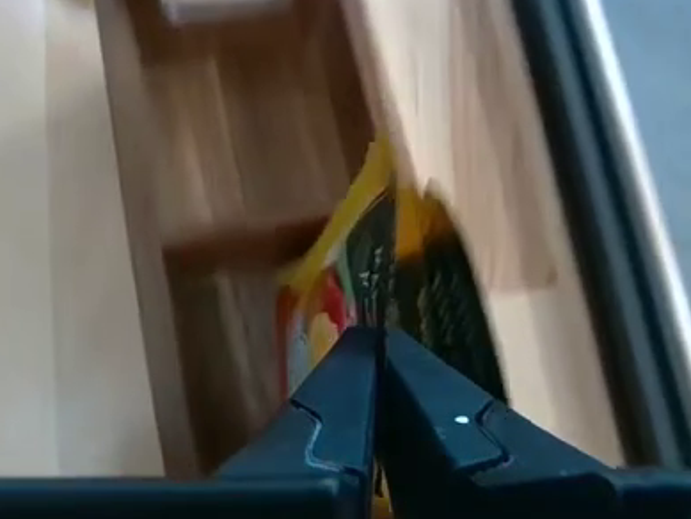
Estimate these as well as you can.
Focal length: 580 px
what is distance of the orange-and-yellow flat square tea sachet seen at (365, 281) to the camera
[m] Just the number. 0.120
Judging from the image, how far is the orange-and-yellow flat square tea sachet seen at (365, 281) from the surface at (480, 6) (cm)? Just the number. 17.1
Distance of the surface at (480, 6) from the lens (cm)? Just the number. 24.1
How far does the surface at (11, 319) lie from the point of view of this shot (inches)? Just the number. 7.1
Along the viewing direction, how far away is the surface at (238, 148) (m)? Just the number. 0.202
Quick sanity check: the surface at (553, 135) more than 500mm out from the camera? nope
